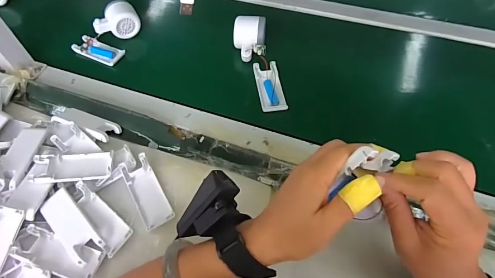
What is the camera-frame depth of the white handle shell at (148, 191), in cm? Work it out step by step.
Edges: (139, 153), (171, 219)
Physical size across the line of sight ≈ 9.8 cm
Size in pixels = √((171 − 139)² + (219 − 153)²) = 73 px
Focal length ≈ 320 px
Depth = focal length × physical size / size in pixels = 320 × 9.8 / 73 = 43.0 cm
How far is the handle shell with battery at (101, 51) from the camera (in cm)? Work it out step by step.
Edges: (73, 44), (118, 61)
Physical size across the line of sight ≈ 9.4 cm
Size in pixels = √((118 − 73)² + (61 − 44)²) = 48 px
Depth = focal length × physical size / size in pixels = 320 × 9.4 / 48 = 62.7 cm
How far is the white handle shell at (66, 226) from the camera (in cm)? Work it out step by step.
Edges: (48, 198), (91, 260)
Physical size across the line of sight ≈ 9.4 cm
Size in pixels = √((91 − 48)² + (260 − 198)²) = 75 px
Depth = focal length × physical size / size in pixels = 320 × 9.4 / 75 = 40.1 cm
